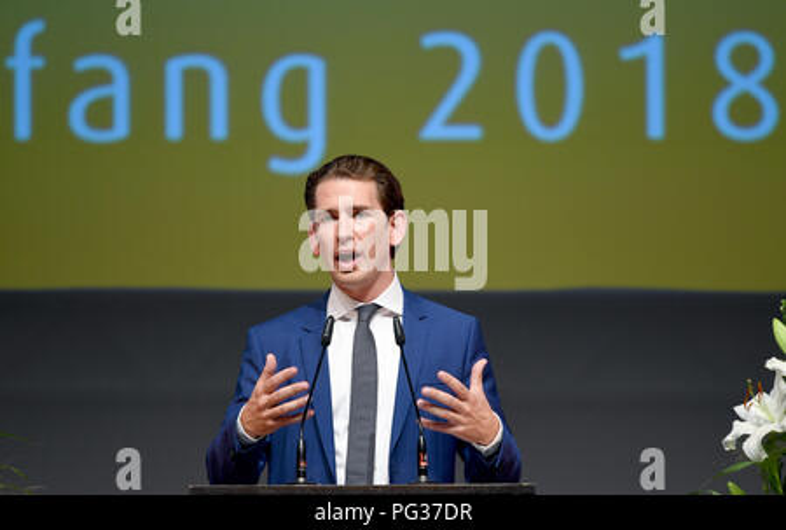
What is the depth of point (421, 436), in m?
4.711
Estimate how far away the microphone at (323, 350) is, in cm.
471.5
